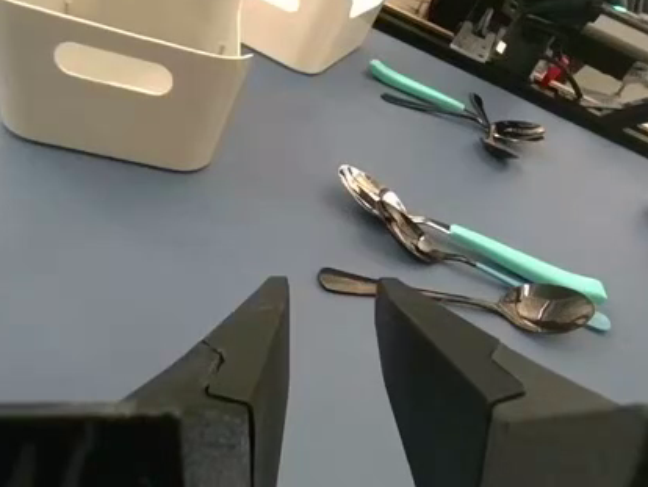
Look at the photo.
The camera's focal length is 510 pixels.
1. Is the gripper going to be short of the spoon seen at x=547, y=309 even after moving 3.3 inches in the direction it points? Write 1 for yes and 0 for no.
1
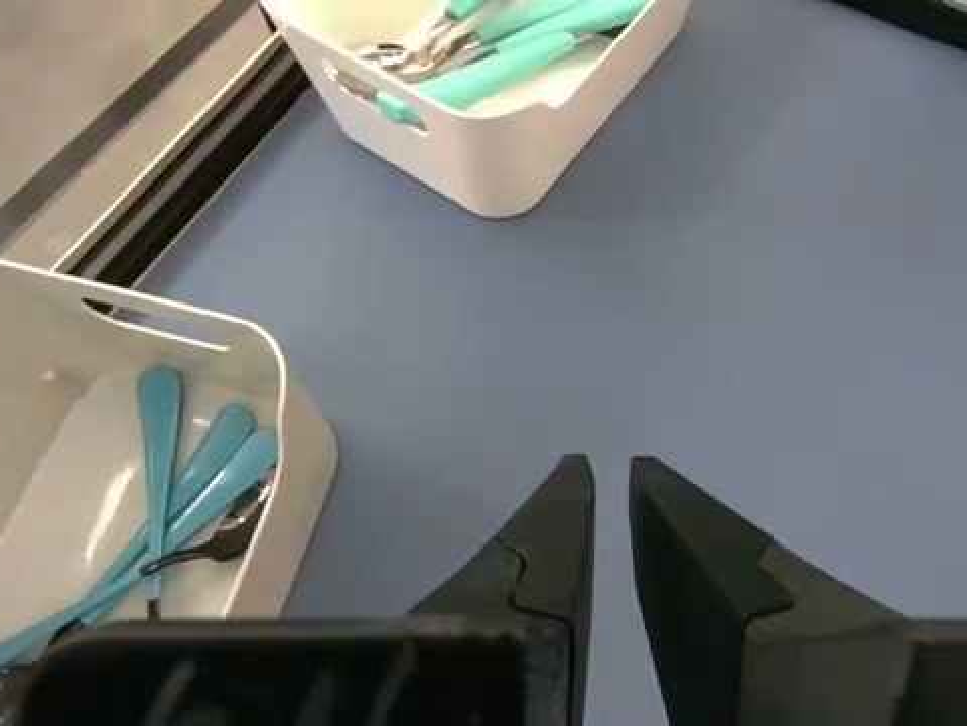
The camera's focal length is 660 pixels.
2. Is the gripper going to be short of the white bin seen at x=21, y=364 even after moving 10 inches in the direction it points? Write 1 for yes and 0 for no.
0
